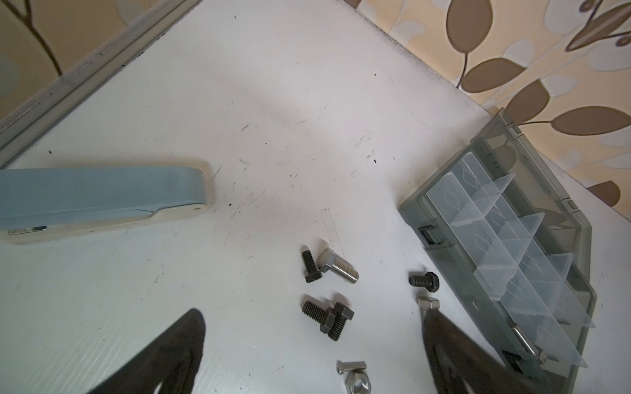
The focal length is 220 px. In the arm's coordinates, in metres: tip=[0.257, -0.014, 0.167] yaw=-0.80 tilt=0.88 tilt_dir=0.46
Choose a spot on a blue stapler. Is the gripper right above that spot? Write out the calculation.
Blue stapler: at (56, 203)
Where the gripper would land: (259, 301)
Offset right in the picture ~ -0.154 m
Offset up in the picture ~ 0.066 m
Picture right, in the arm's axes = (cos(yaw), sin(yaw)) = (cos(-0.80), sin(-0.80)) = (0.697, -0.717)
Picture up, in the arm's axes = (-sin(yaw), cos(yaw)) = (0.717, 0.697)
Move = offset right * picture right + offset up * picture up = -0.154 * (0.697, -0.717) + 0.066 * (0.717, 0.697) = (-0.060, 0.156) m
Goal = tip + move = (0.257, -0.014) + (-0.060, 0.156) = (0.197, 0.142) m
Distance to move = sqrt((-0.060)**2 + 0.156**2) = 0.167 m
Lined up (within 0.02 m)? 0.167 >= 0.02, so no
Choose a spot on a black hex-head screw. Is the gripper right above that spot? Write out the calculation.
Black hex-head screw: at (345, 315)
Where the gripper would land: (259, 301)
Offset right in the picture ~ 0.089 m
Offset up in the picture ~ -0.014 m
Picture right, in the arm's axes = (cos(yaw), sin(yaw)) = (cos(-0.80), sin(-0.80)) = (0.697, -0.717)
Picture up, in the arm's axes = (-sin(yaw), cos(yaw)) = (0.717, 0.697)
Move = offset right * picture right + offset up * picture up = 0.089 * (0.697, -0.717) + (-0.014) * (0.717, 0.697) = (0.052, -0.074) m
Goal = tip + move = (0.257, -0.014) + (0.052, -0.074) = (0.309, -0.088) m
Distance to move = sqrt(0.052**2 + (-0.074)**2) = 0.090 m
Lined up (within 0.02 m)? 0.090 >= 0.02, so no
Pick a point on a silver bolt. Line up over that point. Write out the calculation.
Silver bolt: at (329, 261)
Where the gripper would land: (259, 301)
Offset right in the picture ~ 0.072 m
Offset up in the picture ~ 0.038 m
Picture right, in the arm's axes = (cos(yaw), sin(yaw)) = (cos(-0.80), sin(-0.80)) = (0.697, -0.717)
Picture up, in the arm's axes = (-sin(yaw), cos(yaw)) = (0.717, 0.697)
Move = offset right * picture right + offset up * picture up = 0.072 * (0.697, -0.717) + 0.038 * (0.717, 0.697) = (0.077, -0.025) m
Goal = tip + move = (0.257, -0.014) + (0.077, -0.025) = (0.334, -0.039) m
Distance to move = sqrt(0.077**2 + (-0.025)**2) = 0.081 m
Lined up before moving (within 0.02 m)? 0.081 >= 0.02, so no
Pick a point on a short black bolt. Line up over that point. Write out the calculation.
Short black bolt: at (426, 281)
Where the gripper would land: (259, 301)
Offset right in the picture ~ 0.210 m
Offset up in the picture ~ 0.019 m
Picture right, in the arm's axes = (cos(yaw), sin(yaw)) = (cos(-0.80), sin(-0.80)) = (0.697, -0.717)
Picture up, in the arm's axes = (-sin(yaw), cos(yaw)) = (0.717, 0.697)
Move = offset right * picture right + offset up * picture up = 0.210 * (0.697, -0.717) + 0.019 * (0.717, 0.697) = (0.160, -0.137) m
Goal = tip + move = (0.257, -0.014) + (0.160, -0.137) = (0.417, -0.151) m
Distance to move = sqrt(0.160**2 + (-0.137)**2) = 0.211 m
Lined up before moving (within 0.02 m)? 0.211 >= 0.02, so no
